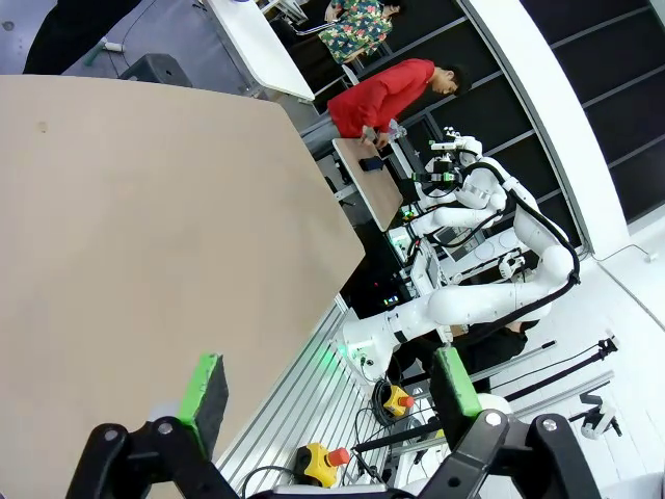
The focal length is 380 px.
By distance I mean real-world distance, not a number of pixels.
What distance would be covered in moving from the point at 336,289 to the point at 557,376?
56.6cm

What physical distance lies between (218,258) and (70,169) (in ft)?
0.92

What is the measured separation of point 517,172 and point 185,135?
4.64m

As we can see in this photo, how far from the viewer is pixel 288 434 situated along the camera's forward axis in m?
0.76

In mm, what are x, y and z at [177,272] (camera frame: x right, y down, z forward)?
(-221, 25, 507)

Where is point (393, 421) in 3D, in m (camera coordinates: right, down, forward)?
(0.200, 0.541, 1.138)

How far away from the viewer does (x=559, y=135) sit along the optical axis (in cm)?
376.6

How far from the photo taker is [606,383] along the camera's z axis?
2.593ft

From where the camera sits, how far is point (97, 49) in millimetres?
1607

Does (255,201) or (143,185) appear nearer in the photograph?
(143,185)

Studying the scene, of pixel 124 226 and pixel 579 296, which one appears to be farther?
pixel 579 296

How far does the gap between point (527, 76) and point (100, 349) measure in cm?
470.1

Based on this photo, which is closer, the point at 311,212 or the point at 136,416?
the point at 136,416

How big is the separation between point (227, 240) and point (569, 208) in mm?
4944

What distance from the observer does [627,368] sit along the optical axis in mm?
2247

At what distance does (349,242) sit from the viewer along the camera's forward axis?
3.848ft

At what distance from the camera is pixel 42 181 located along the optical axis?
1.163ft

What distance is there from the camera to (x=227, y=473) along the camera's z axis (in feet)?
1.86

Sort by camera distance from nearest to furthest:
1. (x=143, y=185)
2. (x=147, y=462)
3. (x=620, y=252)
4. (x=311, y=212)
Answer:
(x=147, y=462), (x=143, y=185), (x=311, y=212), (x=620, y=252)

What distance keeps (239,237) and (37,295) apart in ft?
1.33

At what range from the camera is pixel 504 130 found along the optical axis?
4212mm

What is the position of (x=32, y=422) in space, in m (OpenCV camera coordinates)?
(-0.278, 0.155, 0.245)

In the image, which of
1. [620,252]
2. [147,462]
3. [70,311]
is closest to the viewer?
[147,462]
